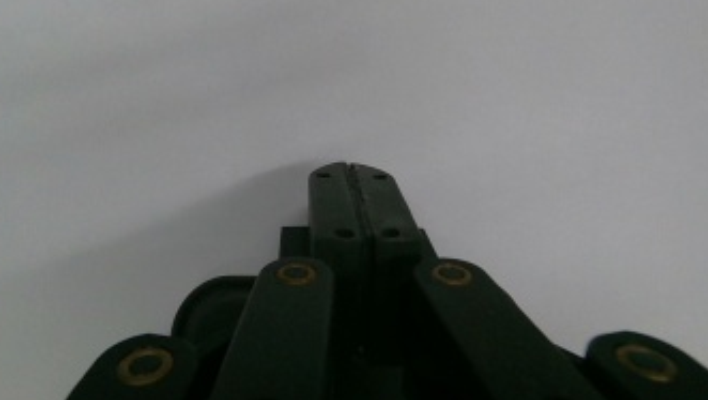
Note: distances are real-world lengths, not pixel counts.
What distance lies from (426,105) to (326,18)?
35mm

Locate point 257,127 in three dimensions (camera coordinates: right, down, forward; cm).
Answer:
(-2.4, -1.8, 11.2)

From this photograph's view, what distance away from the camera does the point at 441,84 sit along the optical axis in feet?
0.408

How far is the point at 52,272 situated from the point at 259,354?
0.068 meters

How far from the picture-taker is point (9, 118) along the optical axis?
0.100 metres

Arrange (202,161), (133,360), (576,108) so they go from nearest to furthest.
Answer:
1. (133,360)
2. (202,161)
3. (576,108)

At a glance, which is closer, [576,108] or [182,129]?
[182,129]

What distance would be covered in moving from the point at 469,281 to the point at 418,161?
1.94 inches

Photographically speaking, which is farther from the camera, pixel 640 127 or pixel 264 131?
pixel 640 127

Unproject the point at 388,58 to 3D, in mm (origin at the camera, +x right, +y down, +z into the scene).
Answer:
(9, -37, 123)

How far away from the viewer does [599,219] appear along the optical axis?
126 millimetres

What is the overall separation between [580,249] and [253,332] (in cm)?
9.6

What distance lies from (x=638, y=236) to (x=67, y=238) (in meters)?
0.141

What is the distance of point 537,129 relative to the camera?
12.8 cm

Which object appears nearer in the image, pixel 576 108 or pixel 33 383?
pixel 33 383

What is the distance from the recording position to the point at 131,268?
8.9 centimetres

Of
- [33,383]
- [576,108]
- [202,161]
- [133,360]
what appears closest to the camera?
[133,360]

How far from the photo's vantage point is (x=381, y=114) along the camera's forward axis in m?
0.119

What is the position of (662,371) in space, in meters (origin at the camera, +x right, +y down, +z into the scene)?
(0.038, 0.021, 0.059)

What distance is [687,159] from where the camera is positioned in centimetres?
13.5

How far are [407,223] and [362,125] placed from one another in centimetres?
4.2

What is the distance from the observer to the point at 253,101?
0.371 ft

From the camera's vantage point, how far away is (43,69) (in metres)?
0.104
